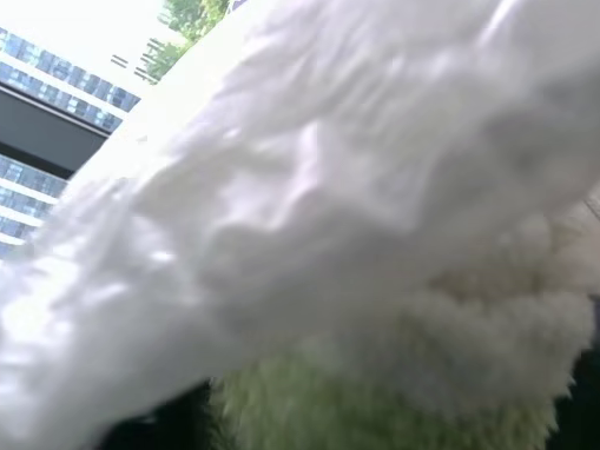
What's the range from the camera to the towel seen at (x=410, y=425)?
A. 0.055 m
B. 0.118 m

A

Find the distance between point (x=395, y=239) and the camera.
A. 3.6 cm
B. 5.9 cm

B

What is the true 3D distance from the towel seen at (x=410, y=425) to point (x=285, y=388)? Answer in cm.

1.6 cm

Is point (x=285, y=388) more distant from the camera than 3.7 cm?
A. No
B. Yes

B

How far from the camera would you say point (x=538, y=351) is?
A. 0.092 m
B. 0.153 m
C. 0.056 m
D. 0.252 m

C

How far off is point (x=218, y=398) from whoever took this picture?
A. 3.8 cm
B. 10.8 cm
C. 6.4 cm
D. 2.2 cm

C

